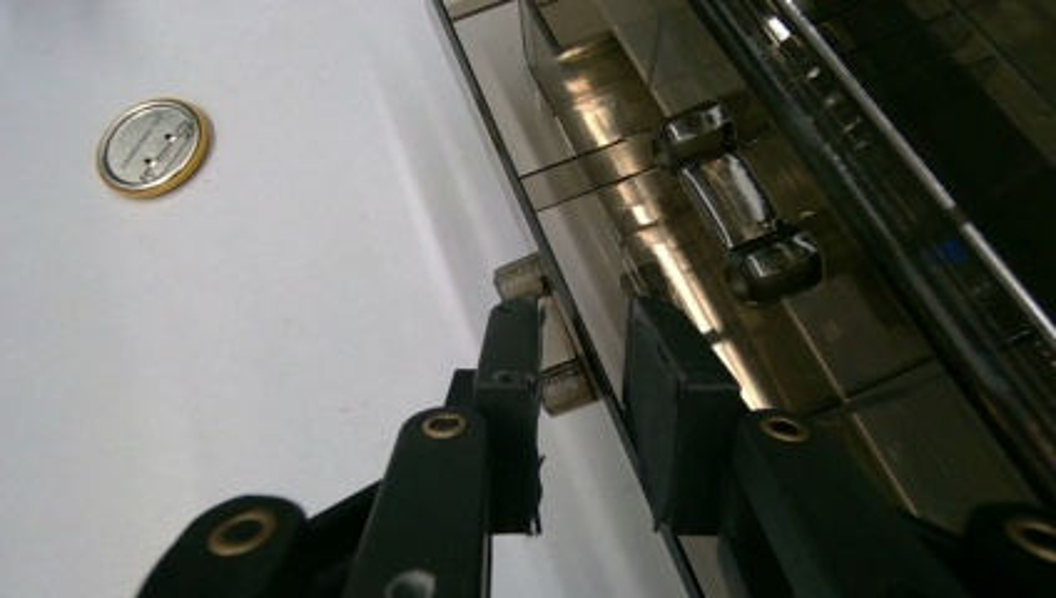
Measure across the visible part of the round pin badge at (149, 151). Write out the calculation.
Physical span ≈ 4.2 cm
Opposite edges: (113, 188), (192, 108)
Span in pixels = √((192 − 113)² + (188 − 108)²) = 112 px
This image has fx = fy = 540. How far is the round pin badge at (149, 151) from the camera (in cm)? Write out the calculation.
Depth = focal length × physical span ÷ span in pixels = 540 × 4.2 ÷ 112 = 20.2 cm
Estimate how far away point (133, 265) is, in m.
0.196
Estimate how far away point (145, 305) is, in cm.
19.0
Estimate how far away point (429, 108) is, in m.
0.205
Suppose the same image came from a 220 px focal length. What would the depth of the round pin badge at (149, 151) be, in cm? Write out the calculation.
Depth = focal length × physical span ÷ span in pixels = 220 × 4.2 ÷ 112 = 8.2 cm
